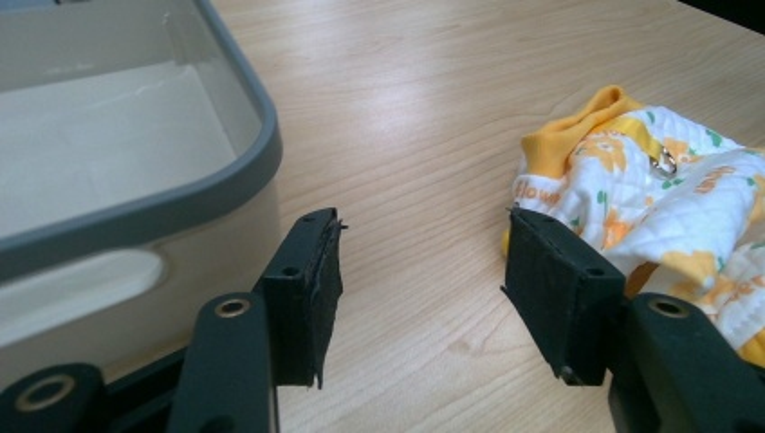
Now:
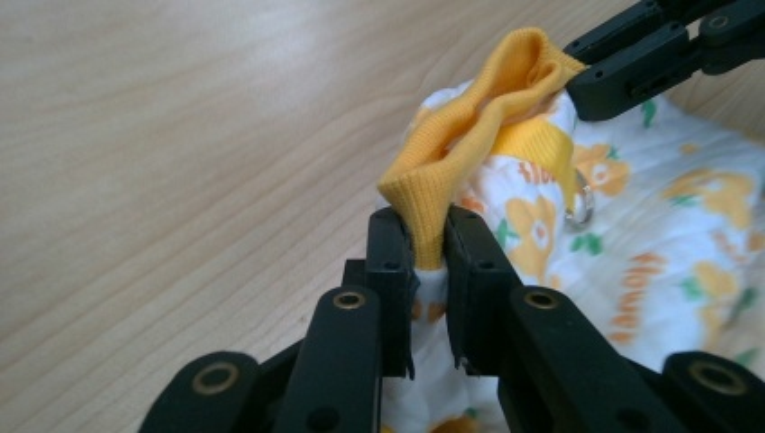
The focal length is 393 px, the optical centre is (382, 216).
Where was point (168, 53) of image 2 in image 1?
[386, 73]
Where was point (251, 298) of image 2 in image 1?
[439, 203]
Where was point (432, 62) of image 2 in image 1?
[560, 99]
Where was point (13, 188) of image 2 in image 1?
[303, 127]
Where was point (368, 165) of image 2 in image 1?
[514, 149]
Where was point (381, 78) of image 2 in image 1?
[524, 104]
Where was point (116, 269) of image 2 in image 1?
[359, 174]
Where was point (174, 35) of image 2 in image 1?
[389, 64]
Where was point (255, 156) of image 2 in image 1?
[440, 133]
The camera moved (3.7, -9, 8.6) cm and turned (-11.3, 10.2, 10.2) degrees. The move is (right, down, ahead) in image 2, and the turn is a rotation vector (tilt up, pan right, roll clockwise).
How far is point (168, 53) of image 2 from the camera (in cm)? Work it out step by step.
Match in image 1: (386, 73)
Lens distortion: small
Corrected for the turn = (386, 73) rotated by (11.3, -10.2, -10.2) degrees = (276, -18)
Shift in x = 276 - 168 = 108 px
Pixels from centre = 276 - 382 = -106 px
Depth = (focal length · move right - pixels from centre · move ahead) / shift = (393 · 3.7 - (-106) · 8.6) / 108 = (1454.1 - (-911.6)) / 108 = 2365.7 / 108 = 21.9 cm
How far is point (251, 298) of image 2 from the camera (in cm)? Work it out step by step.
Match in image 1: (439, 203)
Lens distortion: small
Corrected for the turn = (439, 203) rotated by (11.3, -10.2, -10.2) degrees = (359, 121)
Shift in y = 121 - 298 = -177 px
Pixels from centre = 121 - 216 = -95 px
Depth = (focal length · move down - pixels from centre · move ahead) / shift = (393 · (-9) - (-95) · 8.6) / (-177) = (-3537 - (-817)) / (-177) = -2720 / (-177) = 15.4 cm
